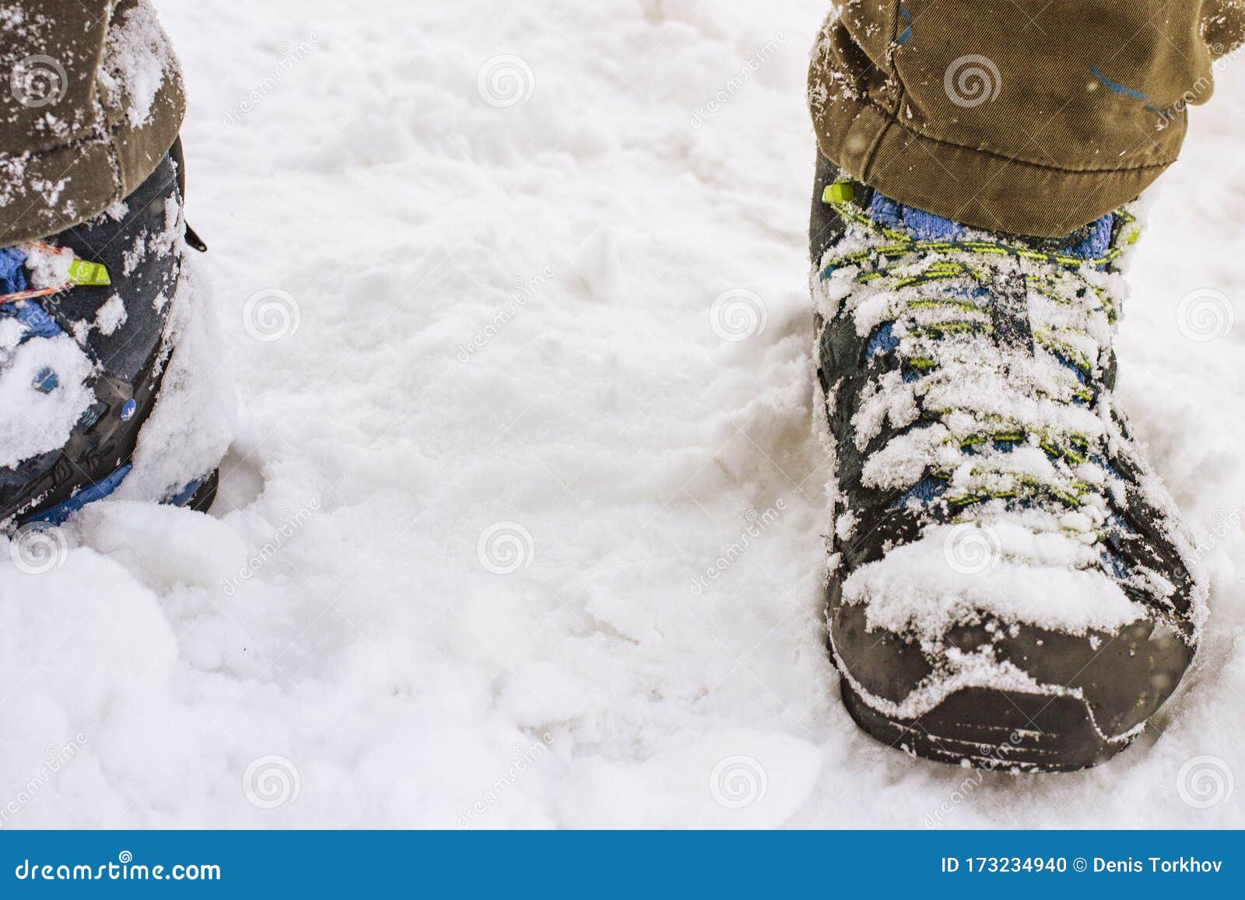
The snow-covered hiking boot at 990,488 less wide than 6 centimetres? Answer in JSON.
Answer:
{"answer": false}
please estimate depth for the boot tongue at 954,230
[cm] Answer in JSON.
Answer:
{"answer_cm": 42.9}
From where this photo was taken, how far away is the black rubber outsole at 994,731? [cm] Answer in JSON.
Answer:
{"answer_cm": 35.4}
